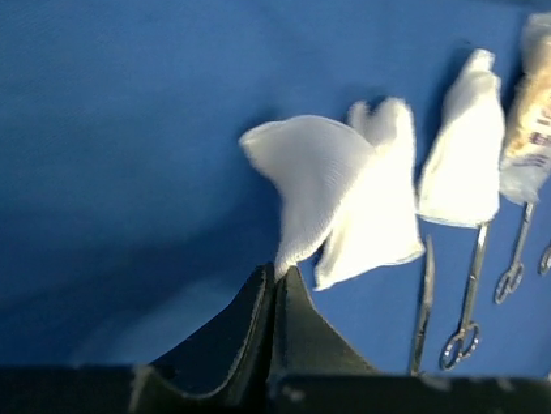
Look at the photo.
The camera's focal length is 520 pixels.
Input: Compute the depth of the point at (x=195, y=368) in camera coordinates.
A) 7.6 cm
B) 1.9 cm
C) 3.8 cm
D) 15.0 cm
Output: A
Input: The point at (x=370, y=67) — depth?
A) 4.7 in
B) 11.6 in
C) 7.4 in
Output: C
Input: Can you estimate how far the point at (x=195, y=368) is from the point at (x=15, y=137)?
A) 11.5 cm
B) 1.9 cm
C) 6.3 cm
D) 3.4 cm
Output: C
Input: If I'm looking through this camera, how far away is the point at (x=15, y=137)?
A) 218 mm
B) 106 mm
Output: B
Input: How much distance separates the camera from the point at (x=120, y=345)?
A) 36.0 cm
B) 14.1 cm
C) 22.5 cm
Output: B
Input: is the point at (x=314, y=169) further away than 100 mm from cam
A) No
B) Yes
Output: B
